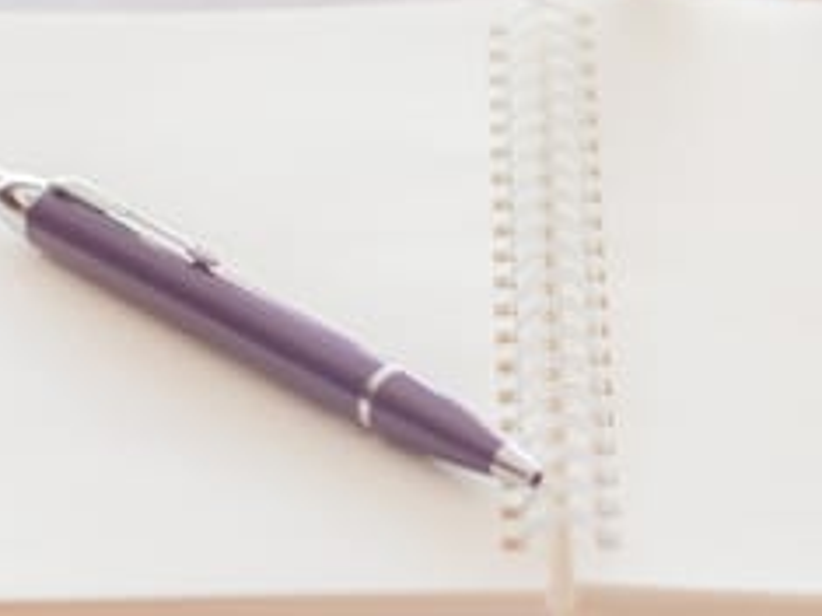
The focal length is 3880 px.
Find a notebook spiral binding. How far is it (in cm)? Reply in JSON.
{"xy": [554, 278], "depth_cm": 72.4}
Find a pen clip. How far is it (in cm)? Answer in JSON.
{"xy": [141, 225], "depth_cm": 72.3}
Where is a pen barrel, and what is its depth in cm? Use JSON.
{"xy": [204, 302], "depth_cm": 70.5}
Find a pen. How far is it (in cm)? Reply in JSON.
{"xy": [243, 316], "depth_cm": 70.1}
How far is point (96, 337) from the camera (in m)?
0.707
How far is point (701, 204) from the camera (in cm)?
74.5
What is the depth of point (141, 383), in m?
0.696
